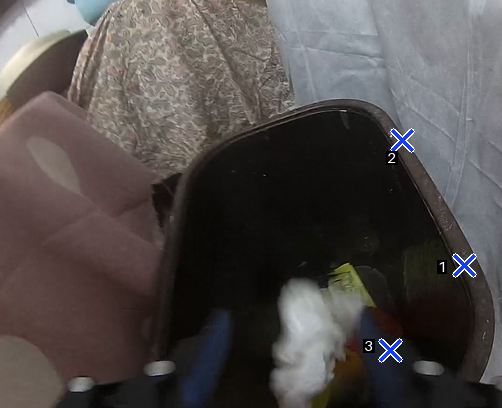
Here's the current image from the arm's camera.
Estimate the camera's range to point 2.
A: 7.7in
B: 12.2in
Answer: A
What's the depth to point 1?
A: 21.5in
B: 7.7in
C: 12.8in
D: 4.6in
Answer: D
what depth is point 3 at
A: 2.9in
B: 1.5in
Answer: A
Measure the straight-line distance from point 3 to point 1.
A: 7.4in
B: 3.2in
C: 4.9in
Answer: B
